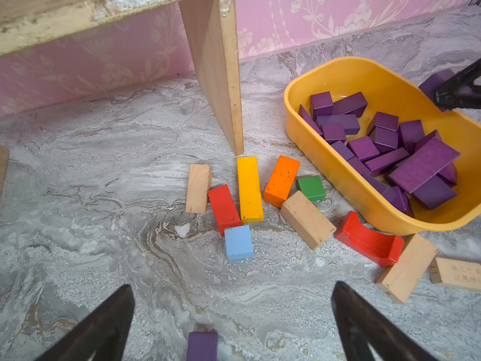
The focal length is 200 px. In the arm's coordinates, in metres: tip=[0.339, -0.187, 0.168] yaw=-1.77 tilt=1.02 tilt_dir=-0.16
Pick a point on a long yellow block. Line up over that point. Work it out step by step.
Long yellow block: at (248, 178)
Going straight down, the gripper lands at: (241, 302)
Offset right in the image ≈ 0.013 m
Offset up in the image ≈ 0.141 m
Image right, in the arm's axes = (cos(yaw), sin(yaw)) = (cos(-1.77), sin(-1.77)) = (-0.198, -0.980)
Image up, in the arm's axes = (-sin(yaw), cos(yaw)) = (0.980, -0.198)
Move = offset right × image right + offset up × image up = 0.013 × (-0.198, -0.980) + 0.141 × (0.980, -0.198) = (0.136, -0.041) m
New position = tip + move = (0.339, -0.187) + (0.136, -0.041) = (0.475, -0.228) m
Distance to move = √(0.136² + (-0.041)²) = 0.142 m
Lined up before the move (within 0.02 m)? 0.142 ≥ 0.02, so no
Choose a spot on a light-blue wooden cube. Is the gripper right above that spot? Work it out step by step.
Light-blue wooden cube: at (238, 237)
Going straight down, the gripper lands at: (241, 302)
Offset right in the image ≈ -0.002 m
Offset up in the image ≈ 0.060 m
Image right, in the arm's axes = (cos(yaw), sin(yaw)) = (cos(-1.77), sin(-1.77)) = (-0.198, -0.980)
Image up, in the arm's axes = (-sin(yaw), cos(yaw)) = (0.980, -0.198)
Move = offset right × image right + offset up × image up = -0.002 × (-0.198, -0.980) + 0.060 × (0.980, -0.198) = (0.059, -0.010) m
New position = tip + move = (0.339, -0.187) + (0.059, -0.010) = (0.398, -0.197) m
Distance to move = √(0.059² + (-0.010)²) = 0.060 m
Lined up (within 0.02 m)? 0.060 ≥ 0.02, so no
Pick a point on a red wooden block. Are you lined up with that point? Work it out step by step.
Red wooden block: at (377, 246)
Going straight down, the gripper lands at: (241, 302)
Offset right in the image ≈ 0.155 m
Offset up in the image ≈ 0.051 m
Image right, in the arm's axes = (cos(yaw), sin(yaw)) = (cos(-1.77), sin(-1.77)) = (-0.198, -0.980)
Image up, in the arm's axes = (-sin(yaw), cos(yaw)) = (0.980, -0.198)
Move = offset right × image right + offset up × image up = 0.155 × (-0.198, -0.980) + 0.051 × (0.980, -0.198) = (0.019, -0.162) m
New position = tip + move = (0.339, -0.187) + (0.019, -0.162) = (0.358, -0.349) m
Distance to move = √(0.019² + (-0.162)²) = 0.163 m
Lined up (within 0.02 m)? 0.163 ≥ 0.02, so no
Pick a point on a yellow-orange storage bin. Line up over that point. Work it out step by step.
Yellow-orange storage bin: at (471, 134)
Going straight down, the gripper lands at: (241, 302)
Offset right in the image ≈ 0.280 m
Offset up in the image ≈ 0.161 m
Image right, in the arm's axes = (cos(yaw), sin(yaw)) = (cos(-1.77), sin(-1.77)) = (-0.198, -0.980)
Image up, in the arm's axes = (-sin(yaw), cos(yaw)) = (0.980, -0.198)
Move = offset right × image right + offset up × image up = 0.280 × (-0.198, -0.980) + 0.161 × (0.980, -0.198) = (0.102, -0.306) m
New position = tip + move = (0.339, -0.187) + (0.102, -0.306) = (0.441, -0.493) m
Distance to move = √(0.102² + (-0.306)²) = 0.323 m
Lined up before the move (within 0.02 m)? 0.323 ≥ 0.02, so no
